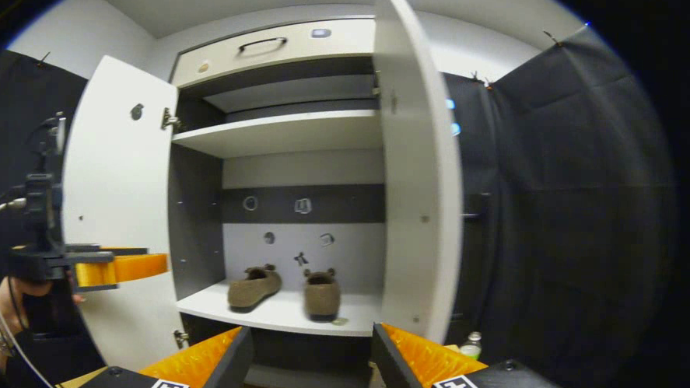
camera-nearest of the small bottle seen at x=471, y=344 and the surface at x=161, y=366 ... The surface at x=161, y=366
the surface at x=341, y=198 z distance from camera ... 69.4 centimeters
nearer to lens (the surface at x=499, y=239 / the surface at x=136, y=348) ... The surface at x=136, y=348
the surface at x=297, y=274/the surface at x=477, y=256 farther from lens ... The surface at x=477, y=256
the surface at x=156, y=373 z distance from camera ... 5.4 centimeters
